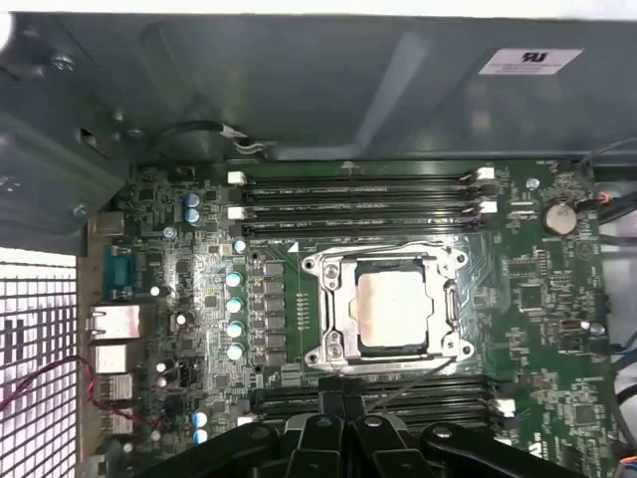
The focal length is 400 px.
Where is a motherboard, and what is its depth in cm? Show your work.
Location: (262, 279)
Endpoints: (93, 311), (606, 319)
Size in the image = sqrt((606 - 93)^2 + (319 - 311)^2) = 513 px
True size ≈ 30.6 cm
Depth = focal length * true size / size in the image = 400 * 30.6 / 513 = 23.9 cm
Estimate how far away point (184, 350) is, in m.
0.231
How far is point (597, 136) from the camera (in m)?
0.223
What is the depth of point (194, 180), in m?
0.240
